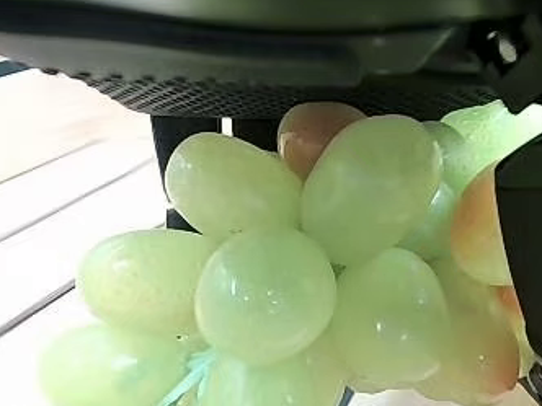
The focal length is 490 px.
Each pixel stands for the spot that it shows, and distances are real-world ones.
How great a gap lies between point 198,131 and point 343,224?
0.129 feet

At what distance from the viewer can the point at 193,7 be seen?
0.185ft

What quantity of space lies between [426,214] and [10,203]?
0.282 meters

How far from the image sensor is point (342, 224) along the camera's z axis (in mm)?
87

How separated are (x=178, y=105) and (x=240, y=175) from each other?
16mm

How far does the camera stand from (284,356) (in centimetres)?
8.3

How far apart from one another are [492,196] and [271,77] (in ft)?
0.128

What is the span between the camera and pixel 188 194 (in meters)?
0.097

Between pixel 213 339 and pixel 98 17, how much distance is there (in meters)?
0.049

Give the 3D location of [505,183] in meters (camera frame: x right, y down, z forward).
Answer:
(0.033, -0.003, 0.069)

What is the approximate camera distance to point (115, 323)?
9.3 cm

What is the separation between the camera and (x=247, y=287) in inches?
3.07

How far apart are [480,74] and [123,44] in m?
0.046

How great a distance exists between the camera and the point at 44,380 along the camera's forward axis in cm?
8.9

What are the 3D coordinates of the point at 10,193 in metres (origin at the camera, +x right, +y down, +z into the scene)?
(-0.158, -0.005, 0.316)

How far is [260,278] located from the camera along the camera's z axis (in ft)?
0.258

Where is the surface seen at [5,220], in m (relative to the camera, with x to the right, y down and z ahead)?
(-0.149, 0.011, 0.289)

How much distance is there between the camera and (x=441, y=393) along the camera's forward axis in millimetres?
90
